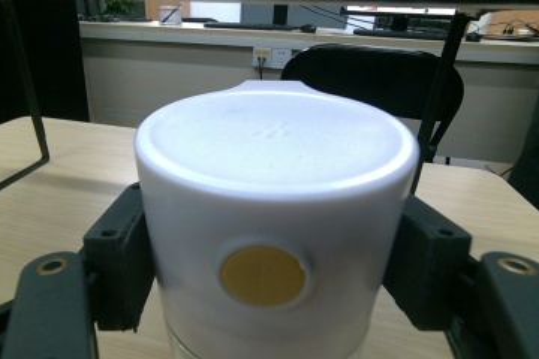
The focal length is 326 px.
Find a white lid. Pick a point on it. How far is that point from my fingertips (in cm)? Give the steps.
Where the fingertips would meet: pixel (258, 197), depth ≈ 11.2 cm
White lid: pixel (273, 144), depth ≈ 6.7 cm
Ahead = object depth - fingertip depth = 6.7 - 11.2 = -4.5 cm
Right of the fingertips ≈ -0.1 cm
Down from the fingertips ≈ -1.3 cm
Distance = √(ahead² + right² + down²) = √((-4.5)² + (-0.1)² + (-1.3)²) = 4.7 cm
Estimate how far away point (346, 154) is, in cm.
6.3
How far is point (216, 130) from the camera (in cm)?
7.2
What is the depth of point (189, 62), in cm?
153.2
